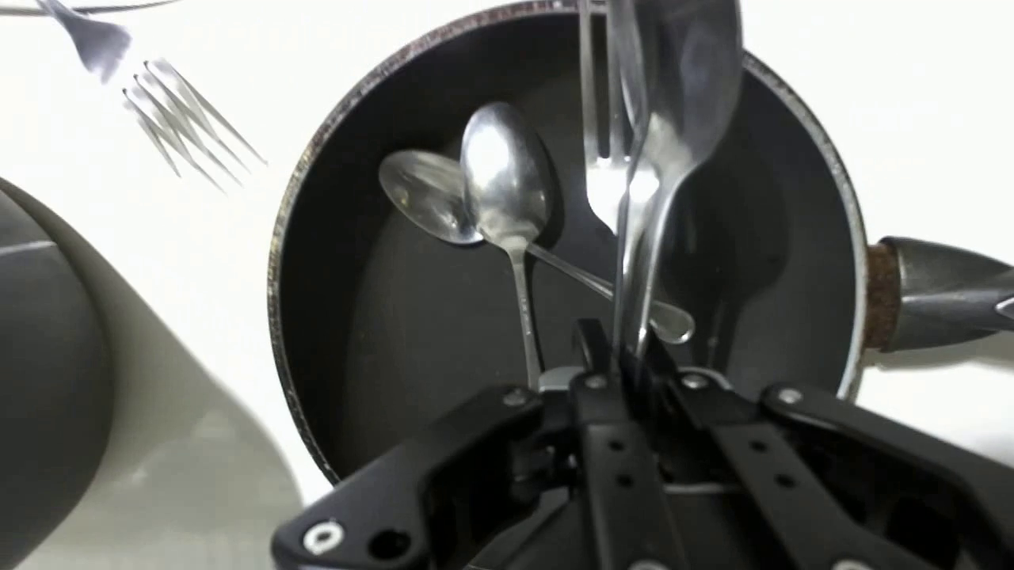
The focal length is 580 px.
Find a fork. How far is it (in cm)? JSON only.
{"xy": [174, 113], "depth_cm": 21.4}
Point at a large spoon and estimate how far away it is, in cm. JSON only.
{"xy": [421, 175], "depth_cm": 21.0}
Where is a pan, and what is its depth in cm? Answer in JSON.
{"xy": [392, 309], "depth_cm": 22.9}
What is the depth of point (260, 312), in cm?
23.4
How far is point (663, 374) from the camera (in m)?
0.14
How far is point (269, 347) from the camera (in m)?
0.24
